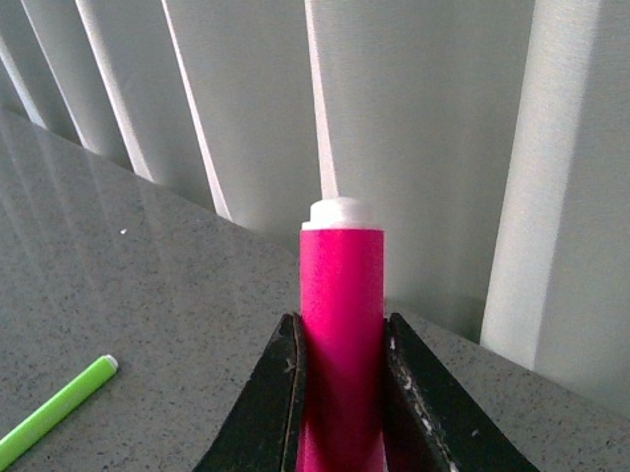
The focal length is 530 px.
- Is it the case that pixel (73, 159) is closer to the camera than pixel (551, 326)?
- no
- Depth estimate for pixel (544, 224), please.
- I'd say 0.283 m.
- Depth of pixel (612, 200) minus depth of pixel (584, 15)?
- Around 0.056 m deeper.
